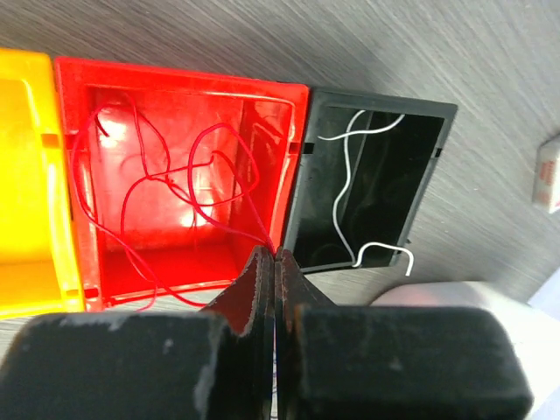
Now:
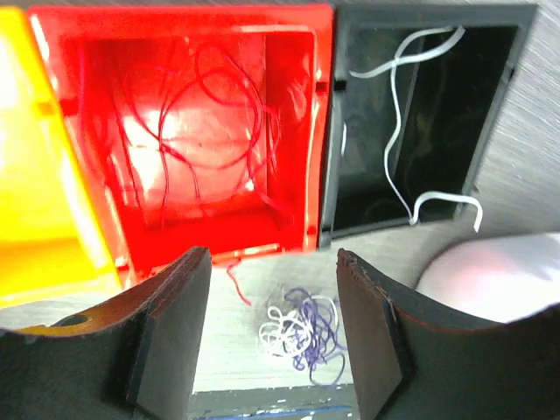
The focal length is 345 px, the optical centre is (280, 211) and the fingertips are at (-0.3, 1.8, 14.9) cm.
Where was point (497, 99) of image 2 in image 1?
[428, 170]
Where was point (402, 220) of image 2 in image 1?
[346, 264]
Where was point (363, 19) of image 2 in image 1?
[332, 100]
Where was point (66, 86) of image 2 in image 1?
[74, 124]
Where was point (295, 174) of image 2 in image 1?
[262, 214]
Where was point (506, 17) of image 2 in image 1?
[436, 111]
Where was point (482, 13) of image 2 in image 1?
[418, 105]
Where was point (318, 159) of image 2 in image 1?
[284, 205]
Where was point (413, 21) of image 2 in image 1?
[367, 105]
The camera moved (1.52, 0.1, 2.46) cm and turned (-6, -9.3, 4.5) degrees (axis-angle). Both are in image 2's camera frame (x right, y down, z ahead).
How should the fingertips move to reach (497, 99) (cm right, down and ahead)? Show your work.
In image 1: (428, 170)
Lens distortion: small, but the point shifts too little to triangulate reliably
Depth ≈ 20.4 cm
Right of the camera ≈ 13.0 cm
Down from the camera ≈ -6.8 cm
From the fingertips = (right, down, depth) - fingertips = (13.0, -6.8, 20.4) - (-0.3, 1.8, 14.9) = (13.3, -8.6, 5.5) cm
Between the fingers? no
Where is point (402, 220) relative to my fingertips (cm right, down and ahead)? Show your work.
In image 1: (346, 264)
Lens distortion: small
With the camera's turn undone = (346, 264) rotated by (6, 9.3, -4.5) degrees = (408, 221)
Disparity in x = 408 - 402 = 6 px, too small to triangulate
Depth ≈ 28.8 cm
Right of the camera = (x - centre x) · depth / focal length = (402 - 280) · 28.8 / 345 = 10.2 cm
Down from the camera = (y - centre y) · depth / focal length = (220 - 211) · 28.8 / 345 = 0.8 cm
From the fingertips = (right, down, depth) - fingertips = (10.2, 0.8, 28.8) - (-0.3, 1.8, 14.9) = (10.5, -1.0, 13.9) cm
Between the fingers? no
